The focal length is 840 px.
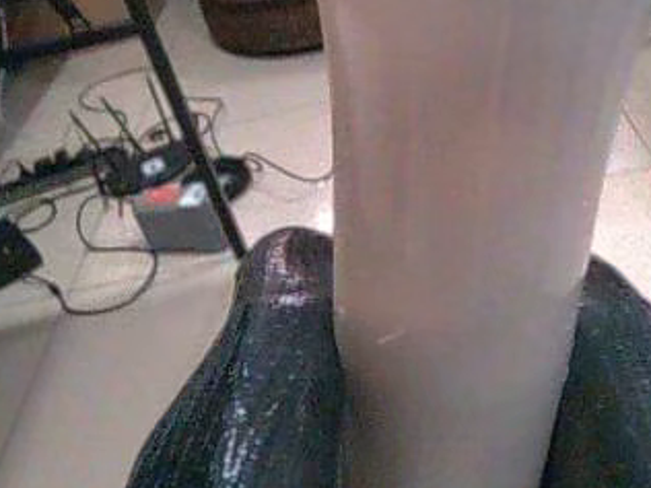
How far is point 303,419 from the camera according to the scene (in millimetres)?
63

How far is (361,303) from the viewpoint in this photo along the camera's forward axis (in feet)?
0.21

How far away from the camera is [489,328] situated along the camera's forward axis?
0.06 m

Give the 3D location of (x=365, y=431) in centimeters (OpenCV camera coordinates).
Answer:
(0.4, 1.6, 7.2)

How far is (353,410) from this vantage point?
72mm

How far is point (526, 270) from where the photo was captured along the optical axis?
6.1cm

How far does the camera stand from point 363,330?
6.7cm

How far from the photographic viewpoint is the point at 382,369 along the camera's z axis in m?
0.07

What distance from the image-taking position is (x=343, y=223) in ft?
0.21

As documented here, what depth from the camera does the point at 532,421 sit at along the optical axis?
0.07 meters

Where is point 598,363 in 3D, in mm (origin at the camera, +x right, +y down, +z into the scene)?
(24, 10, 73)

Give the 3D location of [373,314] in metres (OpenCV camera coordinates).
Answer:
(0.004, 0.005, 0.065)
